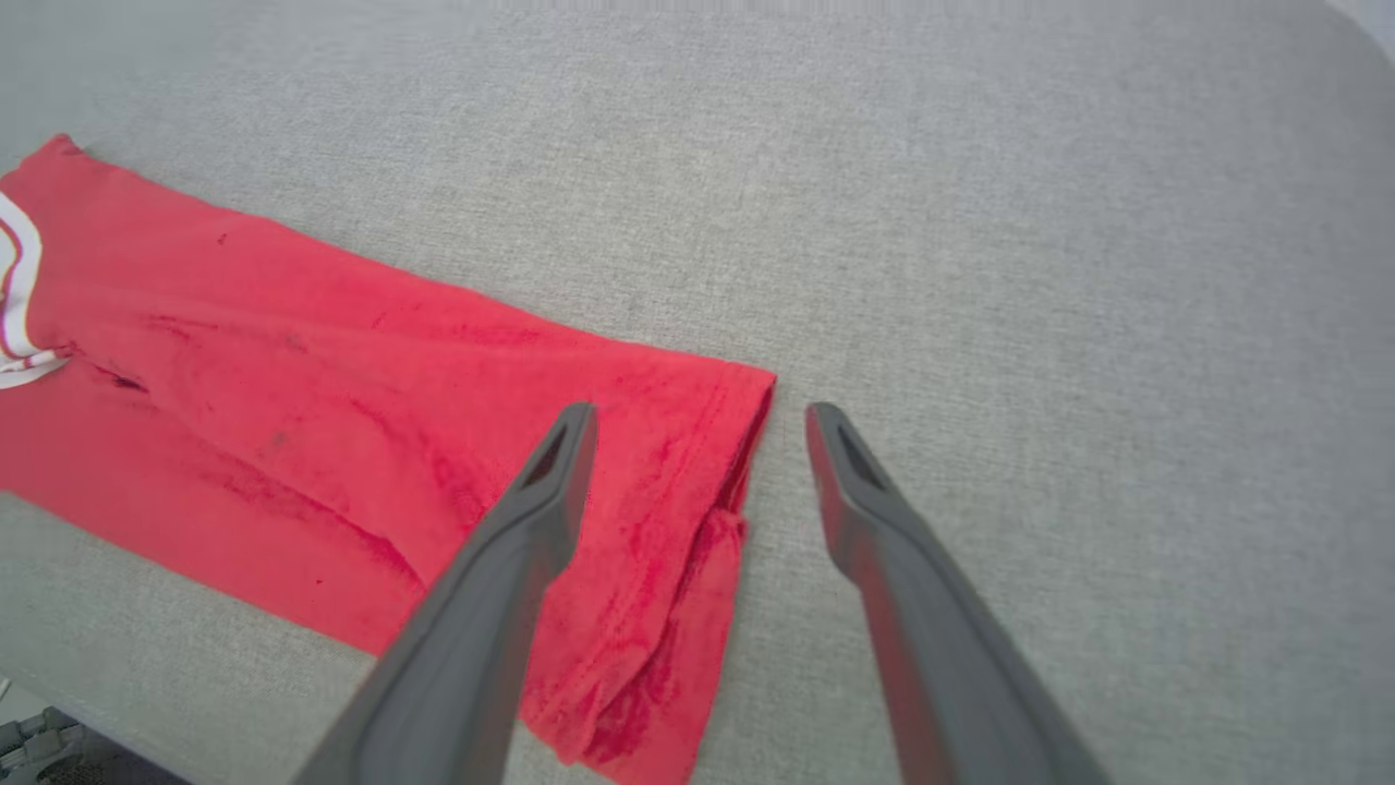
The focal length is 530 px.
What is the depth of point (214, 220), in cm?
23.4
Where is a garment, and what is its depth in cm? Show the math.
Position in the image: (283, 405)
Edge pixels: (296, 622), (412, 276)
Apparent size = √((412 - 296)² + (622 - 276)²) = 365 px
Real size ≈ 13.5 cm
Distance = focal length × real size / apparent size = 530 × 13.5 / 365 = 19.6 cm
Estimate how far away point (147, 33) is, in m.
0.36
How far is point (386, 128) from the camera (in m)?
0.27
